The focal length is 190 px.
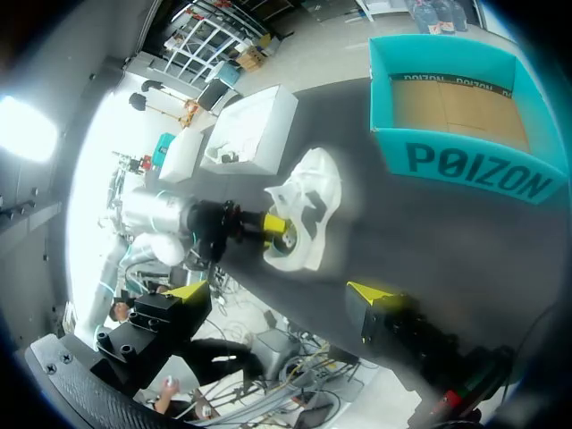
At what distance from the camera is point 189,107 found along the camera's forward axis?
12.096 feet

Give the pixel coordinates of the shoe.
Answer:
(308, 201)

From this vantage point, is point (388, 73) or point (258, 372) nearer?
point (388, 73)

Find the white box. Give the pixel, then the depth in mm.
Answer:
(255, 121), 635 mm

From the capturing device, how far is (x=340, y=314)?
354 mm

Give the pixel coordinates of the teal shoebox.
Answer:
(465, 165)

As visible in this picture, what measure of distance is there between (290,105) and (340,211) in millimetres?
390

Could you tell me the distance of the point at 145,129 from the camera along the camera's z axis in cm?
307.8

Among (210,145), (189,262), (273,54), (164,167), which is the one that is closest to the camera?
(210,145)

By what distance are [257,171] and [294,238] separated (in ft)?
0.953

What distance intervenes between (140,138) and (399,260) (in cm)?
464.7

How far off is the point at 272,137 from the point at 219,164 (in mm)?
231

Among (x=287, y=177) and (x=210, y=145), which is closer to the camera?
(x=287, y=177)

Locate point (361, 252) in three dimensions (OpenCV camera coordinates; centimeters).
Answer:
(16.7, 7.6, 35.8)

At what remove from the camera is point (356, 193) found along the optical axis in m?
0.389

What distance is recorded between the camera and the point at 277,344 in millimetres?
1007

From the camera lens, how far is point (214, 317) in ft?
6.290

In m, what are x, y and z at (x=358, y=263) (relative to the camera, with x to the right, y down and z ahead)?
(0.162, 0.098, 0.356)

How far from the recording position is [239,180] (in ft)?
2.247

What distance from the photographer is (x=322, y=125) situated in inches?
18.96
